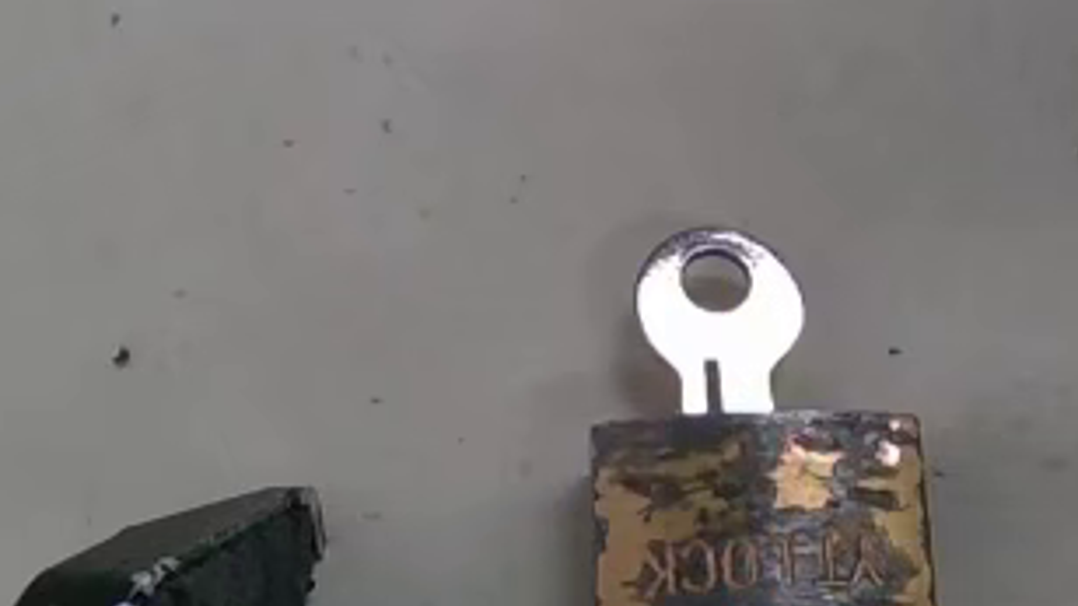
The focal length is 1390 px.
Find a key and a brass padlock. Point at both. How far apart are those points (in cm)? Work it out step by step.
Key: pixel (715, 317), depth ≈ 10.7 cm
Brass padlock: pixel (764, 586), depth ≈ 9.3 cm
Difference in the image plane ≈ 1.9 cm
Depth difference = 10.7 − 9.3 = 1.4 cm
Straight-line distance = √(difference in the image plane² + depth difference²) = √(1.9² + 1.4²) = 2.4 cm
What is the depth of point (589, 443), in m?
0.108
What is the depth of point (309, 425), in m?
0.109
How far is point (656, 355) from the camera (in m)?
0.111
